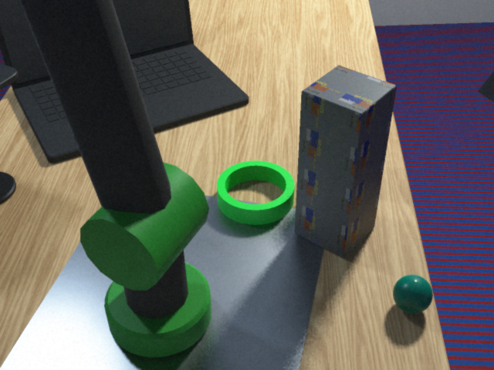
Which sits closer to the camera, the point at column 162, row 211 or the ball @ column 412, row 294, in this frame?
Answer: point at column 162, row 211
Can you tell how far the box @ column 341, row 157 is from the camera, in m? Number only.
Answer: 0.636
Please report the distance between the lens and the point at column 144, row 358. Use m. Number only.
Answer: 0.615
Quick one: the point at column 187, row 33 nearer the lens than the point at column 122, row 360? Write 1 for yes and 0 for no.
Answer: 0
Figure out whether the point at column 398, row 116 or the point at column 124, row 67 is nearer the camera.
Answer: point at column 124, row 67
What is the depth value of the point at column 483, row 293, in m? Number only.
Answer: 1.894
